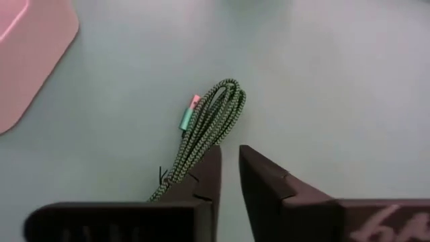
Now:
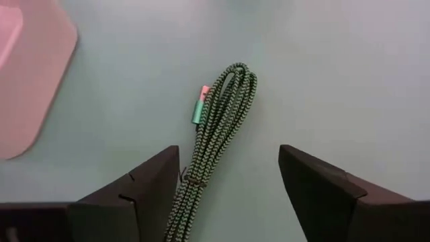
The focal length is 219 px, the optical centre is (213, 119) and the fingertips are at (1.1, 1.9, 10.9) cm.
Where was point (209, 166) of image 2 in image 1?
[189, 171]
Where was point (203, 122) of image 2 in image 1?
[190, 129]
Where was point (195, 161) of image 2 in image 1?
[176, 166]
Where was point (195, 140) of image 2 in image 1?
[179, 145]
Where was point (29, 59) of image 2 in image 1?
[27, 42]
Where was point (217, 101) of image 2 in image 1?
[206, 112]
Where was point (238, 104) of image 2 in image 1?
[225, 117]
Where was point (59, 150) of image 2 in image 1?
[39, 137]
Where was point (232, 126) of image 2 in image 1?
[217, 136]
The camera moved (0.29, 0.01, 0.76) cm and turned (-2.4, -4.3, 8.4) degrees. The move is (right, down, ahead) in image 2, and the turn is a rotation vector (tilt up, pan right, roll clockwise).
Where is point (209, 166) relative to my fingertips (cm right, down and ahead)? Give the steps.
In image 1: (189, 171)
Lens distortion: small
With the camera's turn undone = (189, 171) rotated by (2.4, 4.3, -8.4) degrees = (213, 163)
Parallax in x = 213 − 209 = 4 px, too small to triangulate
Estimated depth ≈ 15.4 cm
Right of the camera = (x − centre x) × depth / focal length = (209 − 213) × 15.4 / 219 = -0.3 cm
Down from the camera = (y − centre y) × depth / focal length = (166 − 119) × 15.4 / 219 = 3.3 cm
Offset = (right, down, depth) − fingertips = (-0.3, 3.3, 15.4) − (1.1, 1.9, 10.9) = (-1.4, 1.4, 4.5) cm
Between the fingers? no
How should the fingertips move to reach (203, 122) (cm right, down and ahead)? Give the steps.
In image 1: (190, 129)
Lens distortion: small
With the camera's turn undone = (190, 129) rotated by (2.4, 4.3, -8.4) degrees = (208, 122)
Parallax in x = 208 − 203 = 5 px, too small to triangulate
Estimated depth ≈ 16.0 cm
Right of the camera = (x − centre x) × depth / focal length = (203 − 213) × 16.0 / 219 = -0.7 cm
Down from the camera = (y − centre y) × depth / focal length = (122 − 119) × 16.0 / 219 = 0.2 cm
Offset = (right, down, depth) − fingertips = (-0.7, 0.2, 16.0) − (1.1, 1.9, 10.9) = (-1.8, -1.7, 5.1) cm
Between the fingers? no
